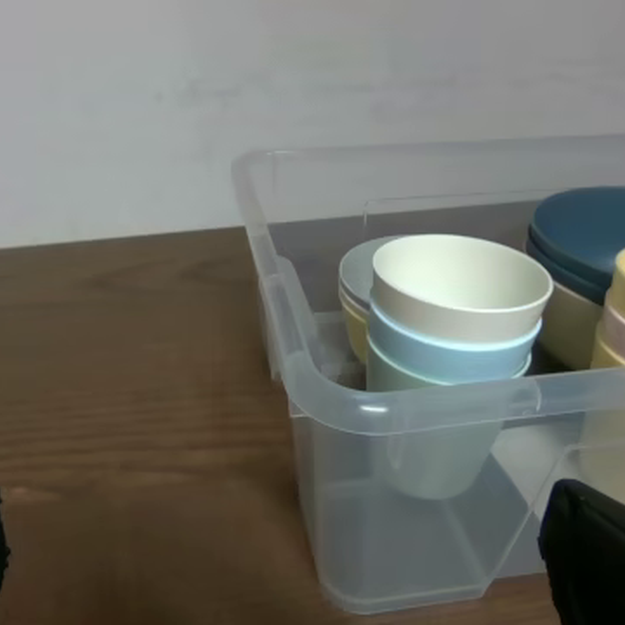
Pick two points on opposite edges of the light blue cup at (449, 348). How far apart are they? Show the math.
True size ≈ 6.6 cm
Edges: (370, 340), (527, 356)
Size in pixels = sqrt((527 - 370)^2 + (356 - 340)^2) = 158 px
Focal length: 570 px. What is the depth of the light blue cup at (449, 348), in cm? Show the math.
Distance = focal length * true size / size in pixels = 570 * 6.6 / 158 = 23.8 cm
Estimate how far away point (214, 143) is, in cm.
56.3
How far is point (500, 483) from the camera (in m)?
0.211
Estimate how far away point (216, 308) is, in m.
0.480
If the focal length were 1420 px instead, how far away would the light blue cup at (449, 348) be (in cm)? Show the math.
Distance = focal length * true size / size in pixels = 1420 * 6.6 / 158 = 59.3 cm
